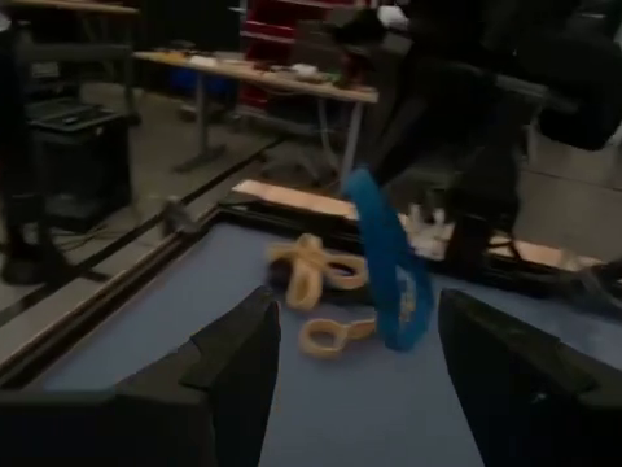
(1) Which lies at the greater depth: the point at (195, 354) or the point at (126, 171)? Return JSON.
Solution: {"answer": "point at (126, 171)"}
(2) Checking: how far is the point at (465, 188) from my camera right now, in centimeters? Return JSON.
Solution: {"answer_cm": 52.5}
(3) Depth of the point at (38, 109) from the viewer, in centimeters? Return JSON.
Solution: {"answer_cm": 211.1}
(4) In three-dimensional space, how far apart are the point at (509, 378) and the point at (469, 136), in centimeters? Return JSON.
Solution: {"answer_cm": 19.5}
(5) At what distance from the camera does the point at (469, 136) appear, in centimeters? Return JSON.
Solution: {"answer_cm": 24.0}
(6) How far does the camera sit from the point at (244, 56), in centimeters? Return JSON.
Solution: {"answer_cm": 329.1}
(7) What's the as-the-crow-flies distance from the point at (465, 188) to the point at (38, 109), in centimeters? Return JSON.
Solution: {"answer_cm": 228.4}
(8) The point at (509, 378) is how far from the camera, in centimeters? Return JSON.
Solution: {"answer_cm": 7.2}
